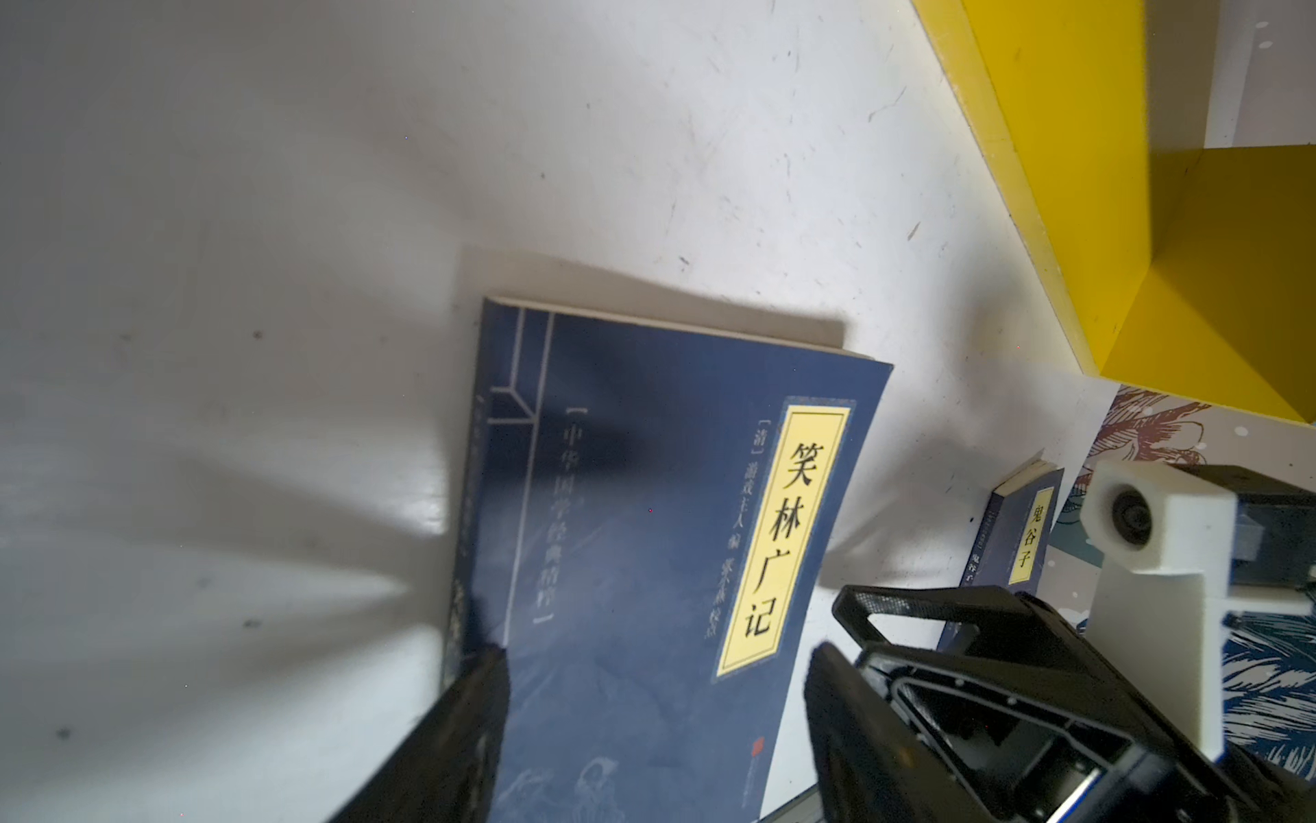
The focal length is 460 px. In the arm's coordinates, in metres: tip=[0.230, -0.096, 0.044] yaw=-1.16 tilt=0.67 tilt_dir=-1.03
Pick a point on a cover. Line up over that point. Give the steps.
Cover: at (641, 533)
Going straight down, the gripper lands at: (588, 595)
Error right in the picture ≈ 0.016 m
Error up in the picture ≈ 0.011 m
Picture right, in the arm's axes = (cos(yaw), sin(yaw)) = (cos(-1.16), sin(-1.16)) = (0.399, -0.917)
Picture up, in the arm's axes = (-sin(yaw), cos(yaw)) = (0.917, 0.399)
Move = error right × picture right + error up × picture up = 0.016 × (0.399, -0.917) + 0.011 × (0.917, 0.399) = (0.016, -0.010) m
Target = tip + move = (0.230, -0.096) + (0.016, -0.010) = (0.246, -0.106) m
Distance to move = √(0.016² + (-0.010)²) = 0.019 m
Already lined up (within 0.02 m)? 0.019 < 0.02, so yes
